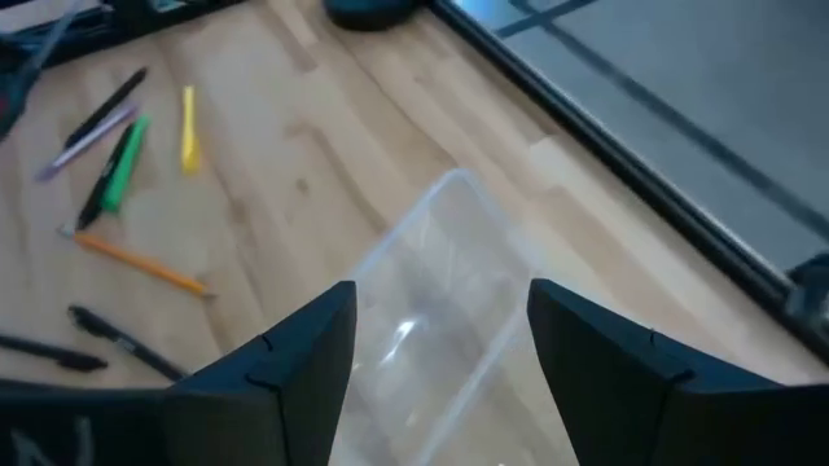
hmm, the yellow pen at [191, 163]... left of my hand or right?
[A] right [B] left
B
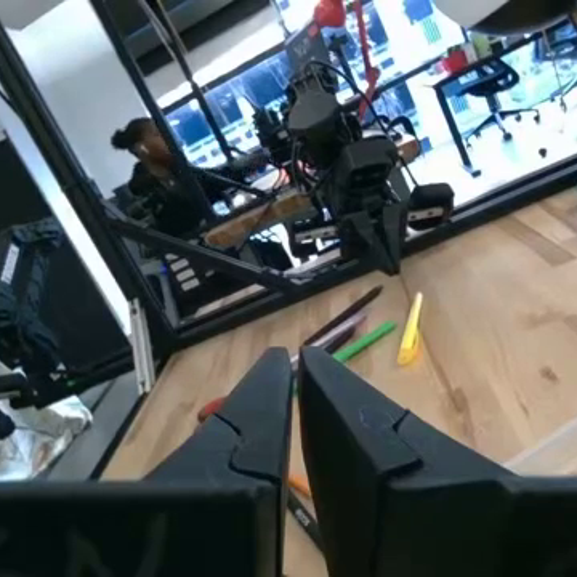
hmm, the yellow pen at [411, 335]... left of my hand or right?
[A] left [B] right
B
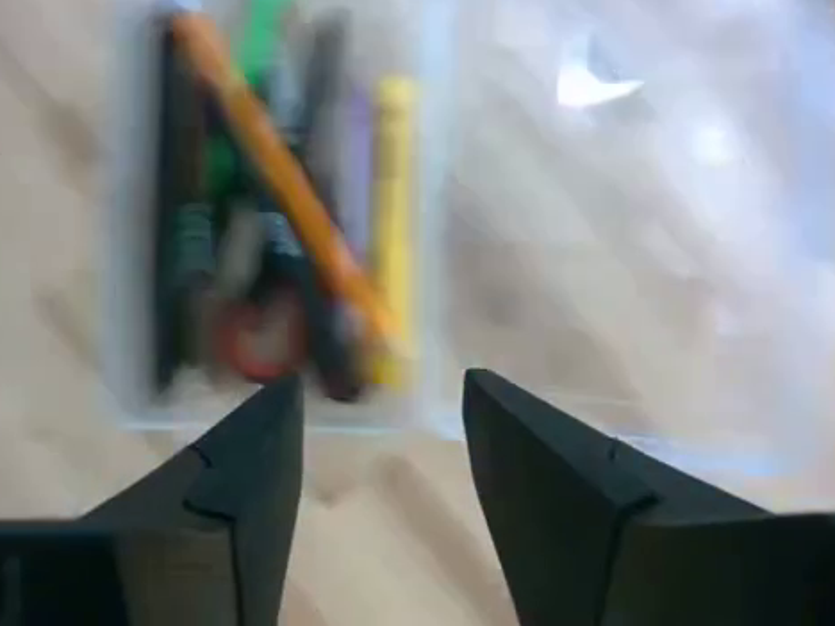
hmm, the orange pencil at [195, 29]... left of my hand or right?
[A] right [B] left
B
